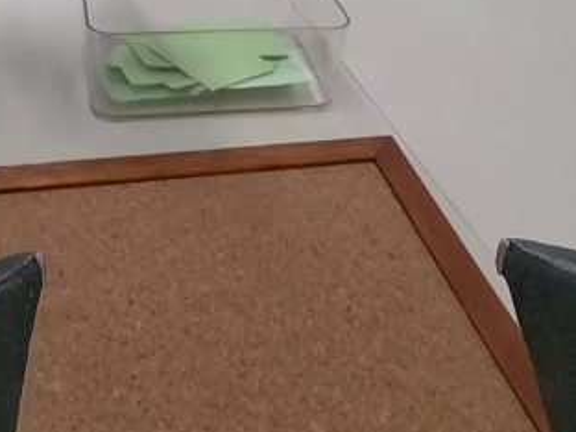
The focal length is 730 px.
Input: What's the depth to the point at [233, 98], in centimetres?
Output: Approximately 42.4 cm.
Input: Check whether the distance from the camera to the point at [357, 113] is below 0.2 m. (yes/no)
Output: No.
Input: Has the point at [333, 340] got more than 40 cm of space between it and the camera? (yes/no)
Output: No.
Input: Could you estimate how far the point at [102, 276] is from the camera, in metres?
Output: Approximately 0.299 m.
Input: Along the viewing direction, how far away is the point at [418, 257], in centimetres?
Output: Approximately 34.0 cm.
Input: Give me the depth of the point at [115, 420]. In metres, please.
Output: Approximately 0.252 m.
